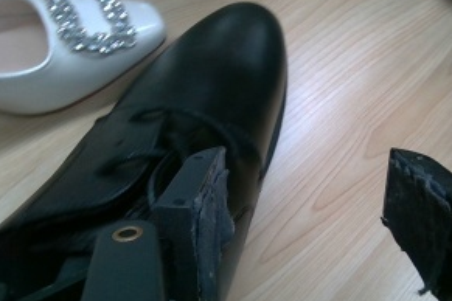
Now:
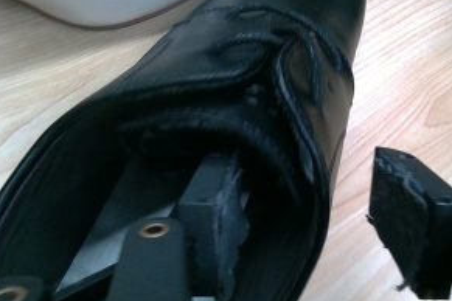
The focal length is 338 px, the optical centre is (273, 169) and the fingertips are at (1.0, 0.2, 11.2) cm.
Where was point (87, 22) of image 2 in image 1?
[31, 111]
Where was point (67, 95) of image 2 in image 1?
[20, 181]
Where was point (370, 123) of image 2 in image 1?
[309, 164]
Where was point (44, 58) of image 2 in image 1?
out of view
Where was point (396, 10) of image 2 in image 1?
[330, 48]
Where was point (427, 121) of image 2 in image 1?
[367, 153]
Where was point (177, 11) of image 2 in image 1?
[115, 87]
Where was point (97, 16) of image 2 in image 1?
[39, 105]
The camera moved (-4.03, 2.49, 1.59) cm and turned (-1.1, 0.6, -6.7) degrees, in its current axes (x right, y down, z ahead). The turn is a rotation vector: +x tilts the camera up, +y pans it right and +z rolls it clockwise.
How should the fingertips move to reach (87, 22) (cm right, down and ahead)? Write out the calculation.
Same point in image 1: (31, 111)
Lens distortion: small
Without the rotation = (31, 111) rotated by (1.1, -0.6, 6.7) degrees = (33, 75)
Disparity in x = 33 − 87 = -54 px
Pixels from centre = 33 − 273 = -240 px
Depth = (focal length × move right − pixels from centre × move ahead) / disparity = (338 × (-4.03) − (-240) × 1.59) / (-54) = (-1362.14 − (-381.6)) / (-54) = -980.54 / (-54) = 18.2 cm
Right of the camera ≈ -10.2 cm
Down from the camera ≈ -8.0 cm
From the fingertips = (right, down, depth) − fingertips = (-10.2, -8.0, 18.2) − (1.0, 0.2, 11.2) = (-11.2, -8.2, 7.0) cm
Would closing now pinch that exact spot? no
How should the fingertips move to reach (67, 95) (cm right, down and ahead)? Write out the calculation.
Same point in image 1: (20, 181)
Lens distortion: small
Without the rotation = (20, 181) rotated by (1.1, -0.6, 6.7) degrees = (15, 145)
Disparity in x = 15 − 67 = -52 px
Pixels from centre = 15 − 273 = -258 px
Depth = (focal length × move right − pixels from centre × move ahead) / disparity = (338 × (-4.03) − (-258) × 1.59) / (-52) = (-1362.14 − (-410.22)) / (-52) = -951.92 / (-52) = 18.3 cm
Right of the camera = (x − centre x) × depth / focal length = (67 − 273) × 18.3 / 338 = -11.2 cm
Down from the camera = (y − centre y) × depth / focal length = (95 − 169) × 18.3 / 338 = -4.0 cm
From the fingertips = (right, down, depth) − fingertips = (-11.2, -4.0, 18.3) − (1.0, 0.2, 11.2) = (-12.2, -4.2, 7.1) cm
Would closing now pinch that exact spot? no
